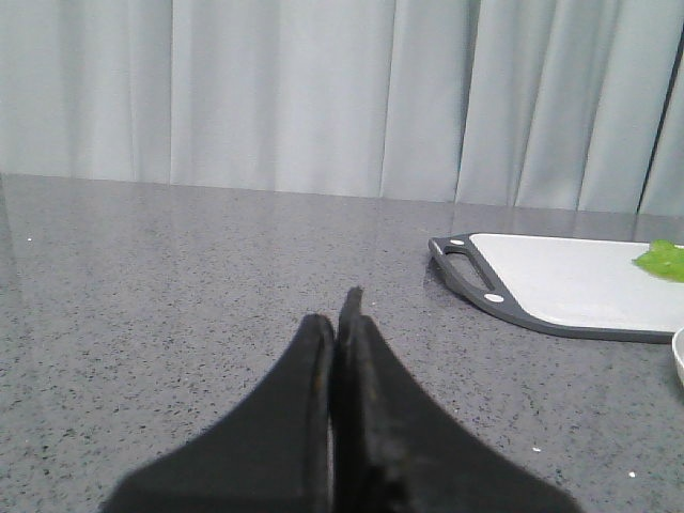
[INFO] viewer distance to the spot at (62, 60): 28.8 inches
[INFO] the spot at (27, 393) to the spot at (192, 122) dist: 21.2 inches
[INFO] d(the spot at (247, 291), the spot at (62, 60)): 20.5 inches
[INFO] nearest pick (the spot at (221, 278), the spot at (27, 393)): the spot at (27, 393)
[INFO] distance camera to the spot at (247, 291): 16.9 inches
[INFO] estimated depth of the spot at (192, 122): 29.9 inches
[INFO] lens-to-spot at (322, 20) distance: 28.4 inches
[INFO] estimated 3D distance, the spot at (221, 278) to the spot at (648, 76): 26.1 inches
